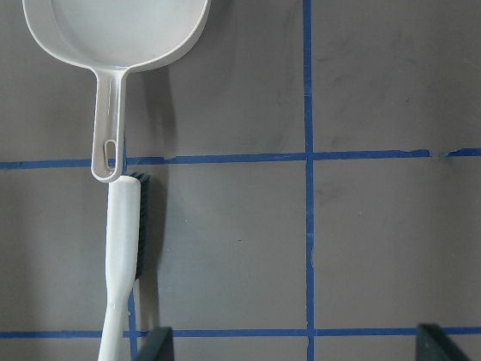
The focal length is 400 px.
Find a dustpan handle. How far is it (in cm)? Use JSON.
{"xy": [108, 143], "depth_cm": 48.1}
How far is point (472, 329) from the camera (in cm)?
53.0
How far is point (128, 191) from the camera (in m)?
0.467
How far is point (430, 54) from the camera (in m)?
0.491
